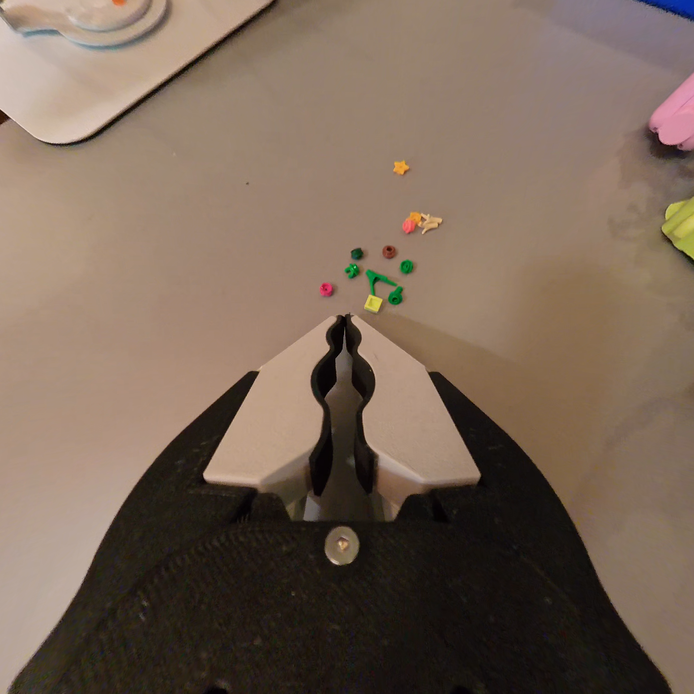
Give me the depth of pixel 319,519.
From where the picture was taken, pixel 319,519 is about 0.137 m away.
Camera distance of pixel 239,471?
Along the camera's viewing axis, pixel 239,471 is 0.066 m out.
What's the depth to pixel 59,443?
Pixel 59,443 appears at a camera distance of 0.146 m.
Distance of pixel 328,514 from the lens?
Along the camera's viewing axis, pixel 328,514 is 0.137 m out.
